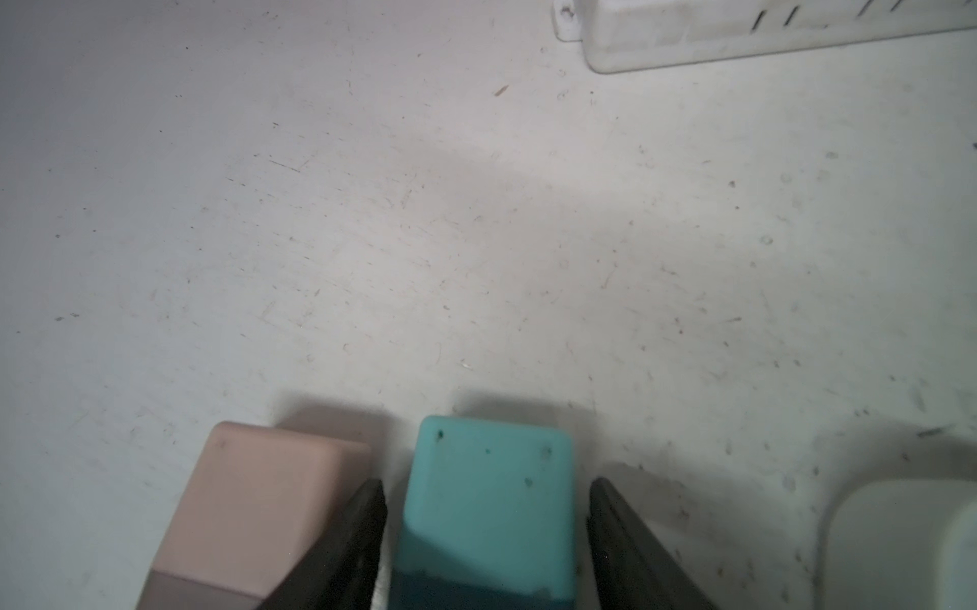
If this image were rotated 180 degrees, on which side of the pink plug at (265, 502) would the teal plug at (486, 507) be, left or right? left
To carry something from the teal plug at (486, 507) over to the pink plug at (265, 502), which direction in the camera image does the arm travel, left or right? left
